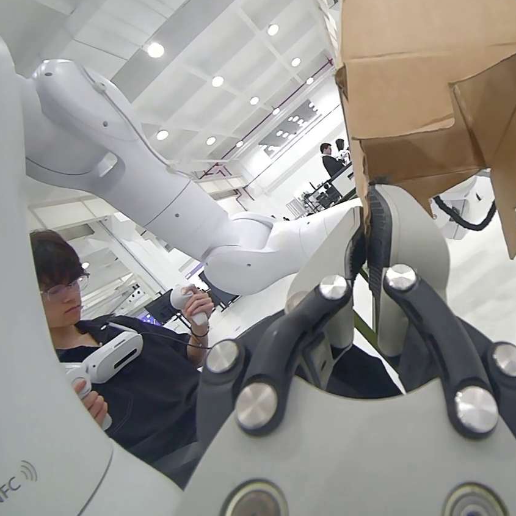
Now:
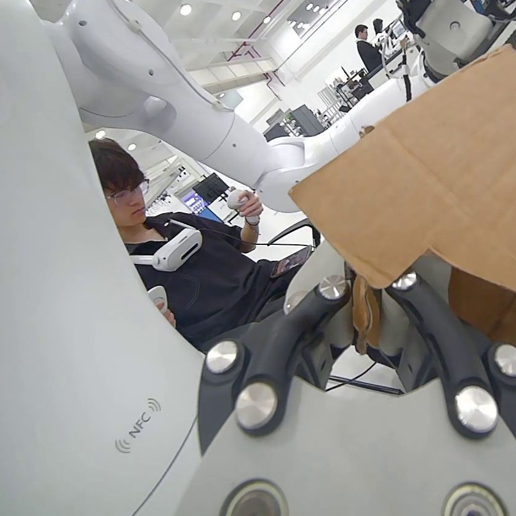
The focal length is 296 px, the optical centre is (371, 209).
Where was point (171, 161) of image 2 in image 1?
[125, 279]
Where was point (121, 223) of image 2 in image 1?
[52, 323]
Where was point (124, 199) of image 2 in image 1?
[58, 295]
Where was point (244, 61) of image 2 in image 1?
[215, 179]
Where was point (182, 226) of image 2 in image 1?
[121, 329]
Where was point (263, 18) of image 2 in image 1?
[236, 142]
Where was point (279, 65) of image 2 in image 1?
[250, 182]
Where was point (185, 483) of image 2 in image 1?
out of view
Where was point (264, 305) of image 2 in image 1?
hidden
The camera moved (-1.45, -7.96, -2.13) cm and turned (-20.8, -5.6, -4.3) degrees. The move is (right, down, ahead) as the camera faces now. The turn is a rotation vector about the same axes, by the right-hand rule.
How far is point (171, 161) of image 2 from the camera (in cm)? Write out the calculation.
Match in image 1: (125, 279)
Lens distortion: small
Without the rotation = (125, 279) rotated by (20.8, 5.6, 4.3) degrees = (172, 153)
Disparity in y = 153 - 161 = -8 px, too small to triangulate
Depth by eye: about 512.3 cm
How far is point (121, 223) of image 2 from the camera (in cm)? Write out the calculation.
Match in image 1: (52, 323)
Lens distortion: too large to triangulate
Depth by eye: about 77.4 cm
